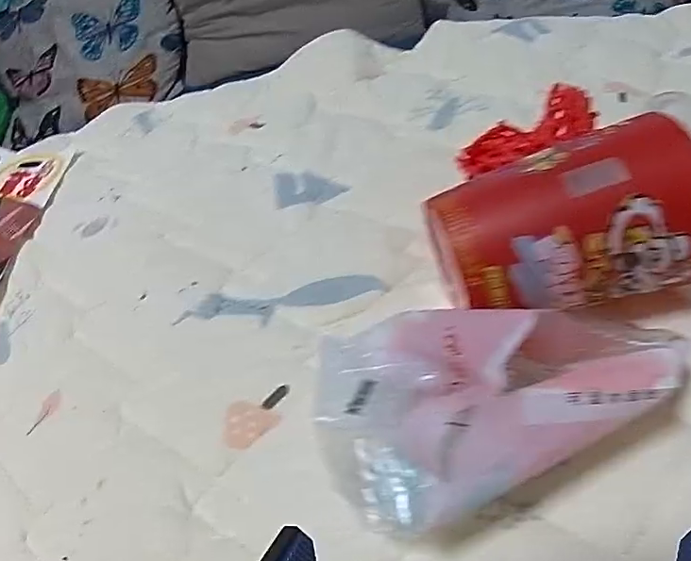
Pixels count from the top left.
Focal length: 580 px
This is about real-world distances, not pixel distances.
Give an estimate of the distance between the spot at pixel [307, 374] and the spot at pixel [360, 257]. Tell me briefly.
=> Close to 7.3cm.
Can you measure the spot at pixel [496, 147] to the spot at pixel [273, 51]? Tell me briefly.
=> Roughly 123.6cm.
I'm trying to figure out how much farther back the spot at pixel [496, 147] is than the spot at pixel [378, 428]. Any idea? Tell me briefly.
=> 7.9cm farther.
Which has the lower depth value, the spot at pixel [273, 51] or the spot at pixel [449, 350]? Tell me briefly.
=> The spot at pixel [449, 350] is closest.
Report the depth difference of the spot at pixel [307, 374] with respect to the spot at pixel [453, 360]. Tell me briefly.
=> Around 5.8cm deeper.
